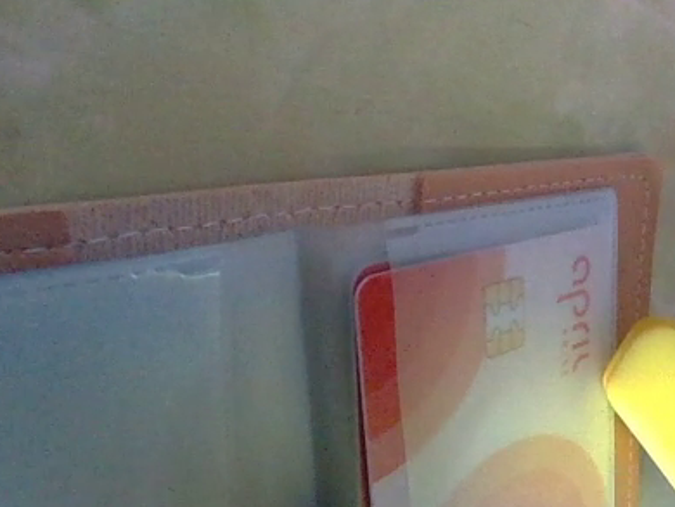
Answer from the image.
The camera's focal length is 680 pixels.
Question: need distance the orange-white credit card @ (495, 414) to the spot at pixel (578, 154)
[mm]
Answer: Around 47 millimeters, point to point.

Question: At what distance from the camera does the orange-white credit card @ (495, 414) appear (mm)?
Answer: It's roughly 108 millimeters from the lens.

Question: Between the spot at pixel (578, 154) and the spot at pixel (33, 440), which is nearer the lens?
Answer: That's the spot at pixel (33, 440).

